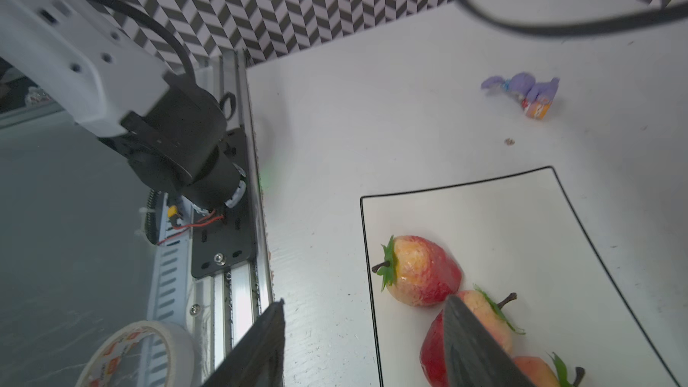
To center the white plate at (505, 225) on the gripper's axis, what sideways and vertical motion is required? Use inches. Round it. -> right: 7 inches and down: 3 inches
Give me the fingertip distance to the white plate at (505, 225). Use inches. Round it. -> 10 inches
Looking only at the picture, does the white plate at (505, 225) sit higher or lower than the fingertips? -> higher
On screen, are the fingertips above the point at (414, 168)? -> no
